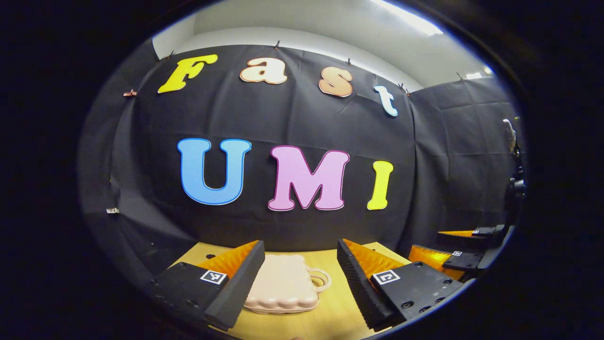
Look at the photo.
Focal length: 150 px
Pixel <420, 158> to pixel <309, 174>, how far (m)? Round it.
about 0.77 meters
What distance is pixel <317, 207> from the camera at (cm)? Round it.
about 65 centimeters
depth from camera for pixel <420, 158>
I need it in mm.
about 767 millimeters
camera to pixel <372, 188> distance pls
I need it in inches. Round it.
about 28 inches
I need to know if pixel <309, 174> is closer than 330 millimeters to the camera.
nope
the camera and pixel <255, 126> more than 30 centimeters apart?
yep
